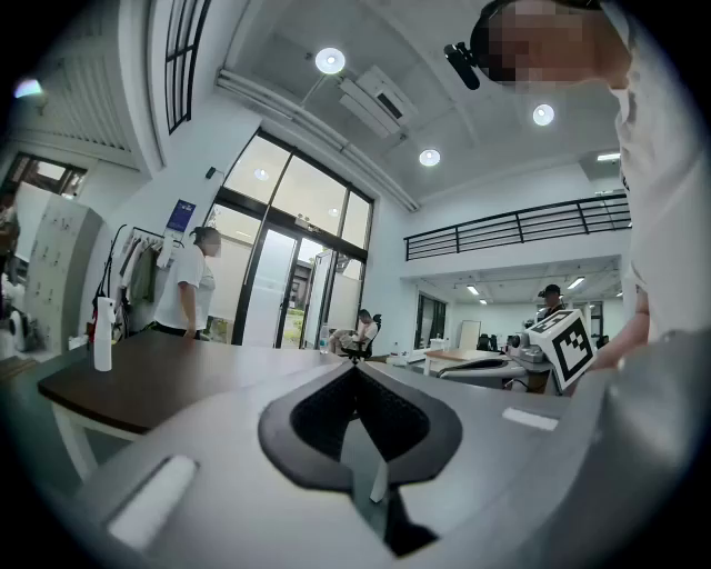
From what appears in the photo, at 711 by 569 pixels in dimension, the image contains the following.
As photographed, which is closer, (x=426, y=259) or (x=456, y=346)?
(x=426, y=259)

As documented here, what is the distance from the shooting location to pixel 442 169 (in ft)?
12.97

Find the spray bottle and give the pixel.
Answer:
(101, 333)

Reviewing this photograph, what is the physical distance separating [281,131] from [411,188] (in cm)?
397.9

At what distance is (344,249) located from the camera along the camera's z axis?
377.1cm

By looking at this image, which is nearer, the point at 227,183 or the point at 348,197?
the point at 227,183

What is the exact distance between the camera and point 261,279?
2644 mm

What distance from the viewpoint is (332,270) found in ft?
11.61

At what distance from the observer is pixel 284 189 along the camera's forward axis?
9.683 feet

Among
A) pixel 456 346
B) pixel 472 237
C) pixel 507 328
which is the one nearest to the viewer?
pixel 472 237

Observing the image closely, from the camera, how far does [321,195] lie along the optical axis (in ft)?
11.61

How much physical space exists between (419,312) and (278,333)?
16.130 feet

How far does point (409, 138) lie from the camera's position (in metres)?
3.54

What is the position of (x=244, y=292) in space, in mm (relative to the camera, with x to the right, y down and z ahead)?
(-1792, 202, 2430)

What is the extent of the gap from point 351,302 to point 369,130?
4.47m

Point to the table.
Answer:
(166, 372)

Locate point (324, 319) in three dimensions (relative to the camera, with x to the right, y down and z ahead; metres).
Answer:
(-0.622, 0.792, 3.311)

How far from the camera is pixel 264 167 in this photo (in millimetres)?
2669

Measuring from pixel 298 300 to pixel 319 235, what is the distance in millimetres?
1440
